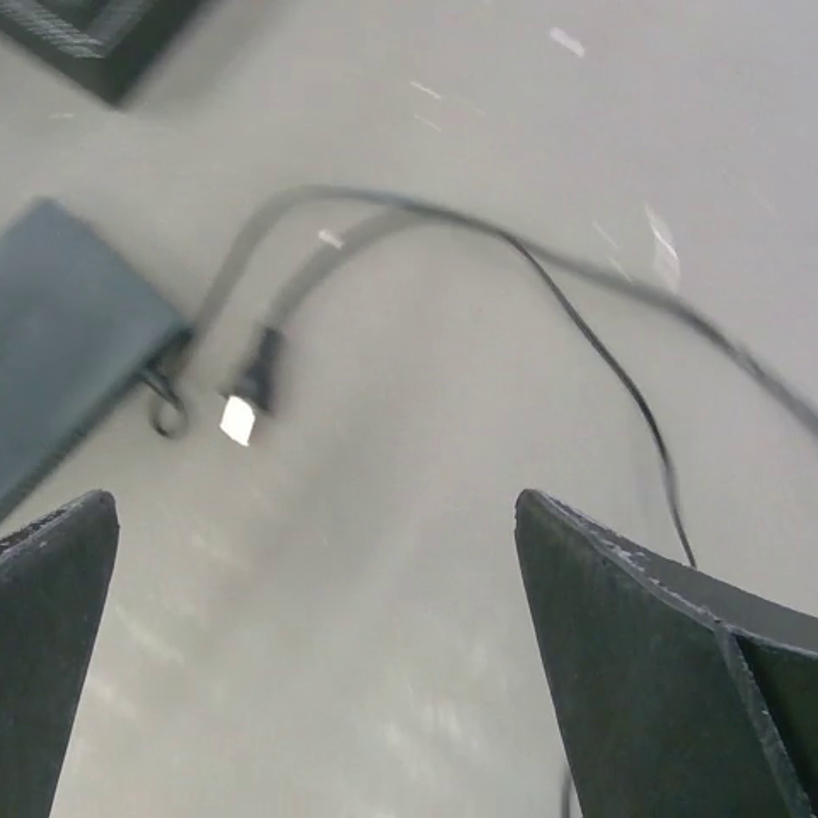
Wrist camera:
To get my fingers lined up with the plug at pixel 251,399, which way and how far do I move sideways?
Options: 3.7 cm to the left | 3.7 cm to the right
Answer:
3.7 cm to the left
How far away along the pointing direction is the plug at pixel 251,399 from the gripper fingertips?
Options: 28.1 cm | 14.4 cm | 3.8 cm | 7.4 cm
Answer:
14.4 cm
